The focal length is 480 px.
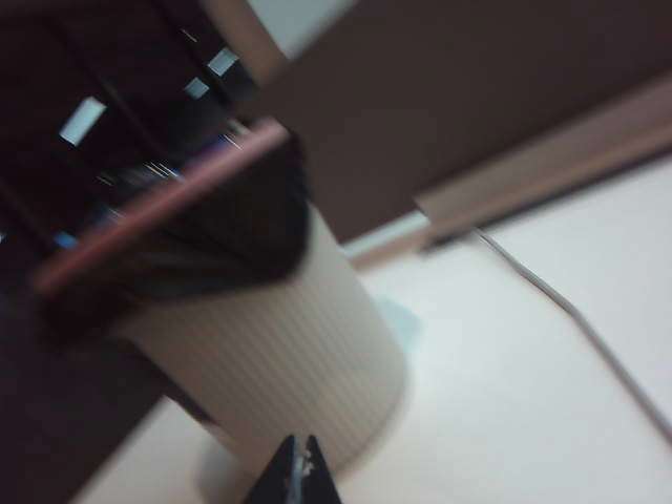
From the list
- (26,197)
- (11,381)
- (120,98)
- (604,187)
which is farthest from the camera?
(120,98)

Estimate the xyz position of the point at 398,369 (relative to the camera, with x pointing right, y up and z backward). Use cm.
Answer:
(5.4, -11.5, -46.2)

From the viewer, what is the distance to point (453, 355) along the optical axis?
453 millimetres

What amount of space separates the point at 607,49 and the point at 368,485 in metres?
0.573

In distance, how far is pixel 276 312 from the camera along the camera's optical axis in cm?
36.9

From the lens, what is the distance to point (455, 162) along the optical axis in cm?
75.2

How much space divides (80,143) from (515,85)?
3444 mm

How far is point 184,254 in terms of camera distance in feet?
1.087

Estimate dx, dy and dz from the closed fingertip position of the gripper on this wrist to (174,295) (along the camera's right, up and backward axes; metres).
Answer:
(-0.107, 0.006, -0.235)

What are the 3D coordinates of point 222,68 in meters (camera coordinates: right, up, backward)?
(-1.073, 1.625, -4.285)

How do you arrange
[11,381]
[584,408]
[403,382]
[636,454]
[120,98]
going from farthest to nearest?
[120,98] > [11,381] > [403,382] > [584,408] > [636,454]

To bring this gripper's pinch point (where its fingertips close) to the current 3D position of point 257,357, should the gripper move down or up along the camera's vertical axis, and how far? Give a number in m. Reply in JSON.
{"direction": "down", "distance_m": 0.045}

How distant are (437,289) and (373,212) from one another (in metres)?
0.303

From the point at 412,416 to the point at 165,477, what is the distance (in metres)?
0.369

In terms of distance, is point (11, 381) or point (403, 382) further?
point (11, 381)

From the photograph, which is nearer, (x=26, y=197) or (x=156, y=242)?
(x=156, y=242)

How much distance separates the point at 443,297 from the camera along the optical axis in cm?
56.5

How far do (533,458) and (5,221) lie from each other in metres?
3.274

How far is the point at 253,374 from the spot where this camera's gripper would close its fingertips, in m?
0.288

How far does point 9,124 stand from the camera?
312.6cm

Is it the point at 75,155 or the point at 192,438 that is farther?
the point at 75,155

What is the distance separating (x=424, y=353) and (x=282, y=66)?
525 mm

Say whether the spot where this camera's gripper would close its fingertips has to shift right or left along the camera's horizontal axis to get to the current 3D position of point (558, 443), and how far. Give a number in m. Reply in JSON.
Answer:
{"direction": "right", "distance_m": 0.146}

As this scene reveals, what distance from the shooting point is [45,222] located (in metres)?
3.015

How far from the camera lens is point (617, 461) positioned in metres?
0.270

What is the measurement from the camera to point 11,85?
10.402 ft

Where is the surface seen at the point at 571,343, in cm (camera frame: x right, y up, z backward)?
(17.8, -7.2, -37.2)
